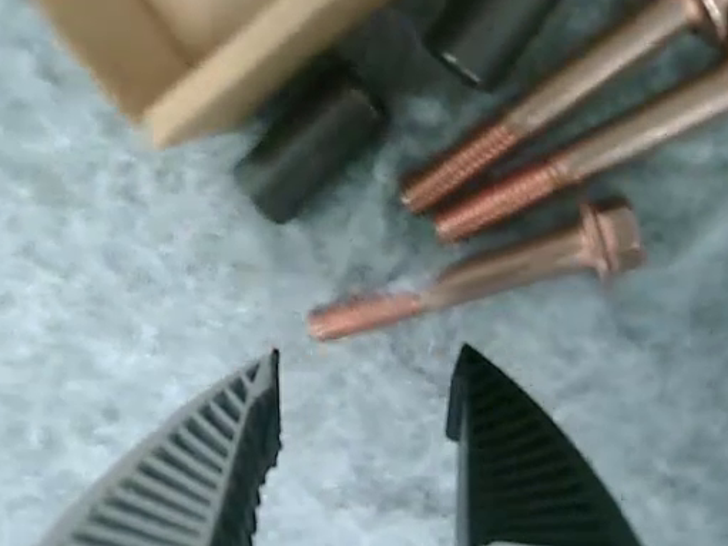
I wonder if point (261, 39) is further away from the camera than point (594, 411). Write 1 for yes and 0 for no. 0
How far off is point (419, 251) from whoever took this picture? 17cm
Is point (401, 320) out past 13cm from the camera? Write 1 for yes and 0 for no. 1
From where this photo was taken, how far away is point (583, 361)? 16cm
